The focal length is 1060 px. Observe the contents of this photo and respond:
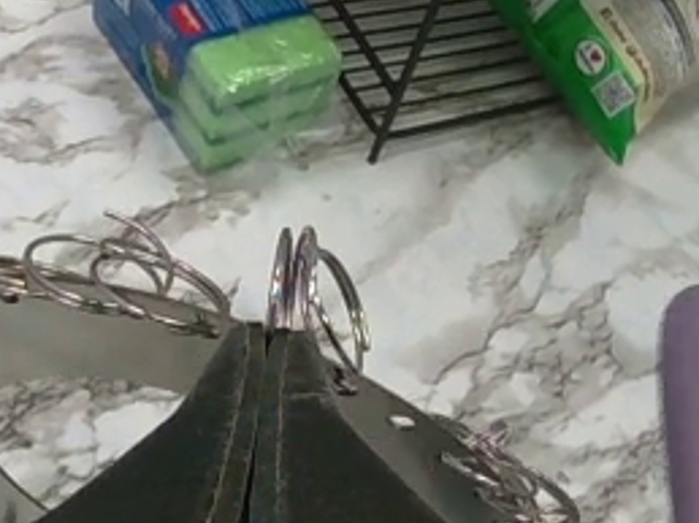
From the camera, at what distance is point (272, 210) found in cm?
53.5

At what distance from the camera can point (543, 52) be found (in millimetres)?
589

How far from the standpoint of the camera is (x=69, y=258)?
0.49 metres

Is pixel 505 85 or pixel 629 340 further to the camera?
pixel 505 85

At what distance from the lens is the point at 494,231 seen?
565 millimetres

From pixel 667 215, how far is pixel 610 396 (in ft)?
0.44

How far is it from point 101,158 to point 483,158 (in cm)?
21.0

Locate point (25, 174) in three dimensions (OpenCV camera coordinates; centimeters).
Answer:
(-15.7, -4.2, 50.7)

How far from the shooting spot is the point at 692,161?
0.64 meters

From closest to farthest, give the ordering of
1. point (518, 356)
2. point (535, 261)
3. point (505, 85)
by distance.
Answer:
point (518, 356)
point (535, 261)
point (505, 85)

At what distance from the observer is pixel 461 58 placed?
2.069ft

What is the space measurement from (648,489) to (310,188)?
220 millimetres

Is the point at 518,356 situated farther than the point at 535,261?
No

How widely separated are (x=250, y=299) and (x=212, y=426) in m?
0.40

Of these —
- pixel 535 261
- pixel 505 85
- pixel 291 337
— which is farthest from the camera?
pixel 505 85

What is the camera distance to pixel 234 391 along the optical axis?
117mm

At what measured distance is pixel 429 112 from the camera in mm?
600

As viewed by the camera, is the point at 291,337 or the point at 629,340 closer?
the point at 291,337

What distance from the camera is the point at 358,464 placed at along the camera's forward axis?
9.6cm

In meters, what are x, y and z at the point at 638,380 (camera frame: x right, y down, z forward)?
(0.143, 0.059, 0.534)

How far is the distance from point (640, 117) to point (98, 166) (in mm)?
291

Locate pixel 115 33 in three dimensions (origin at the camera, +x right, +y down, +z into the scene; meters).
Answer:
(-0.125, -0.121, 0.556)

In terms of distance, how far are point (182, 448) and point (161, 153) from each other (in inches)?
17.73
